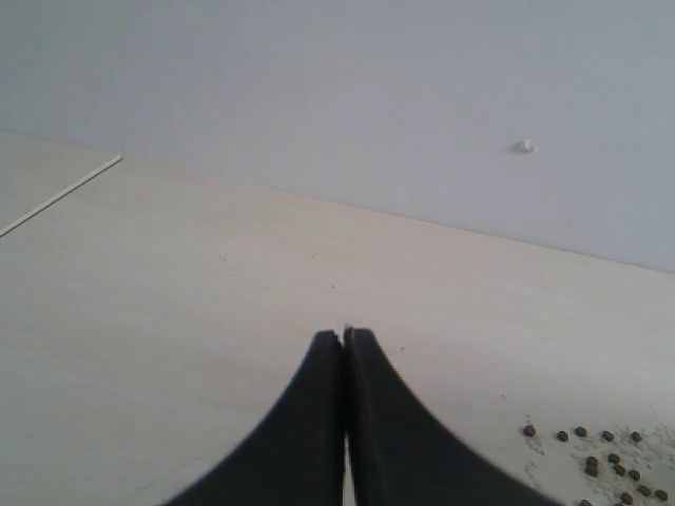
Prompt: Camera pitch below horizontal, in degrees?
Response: 29

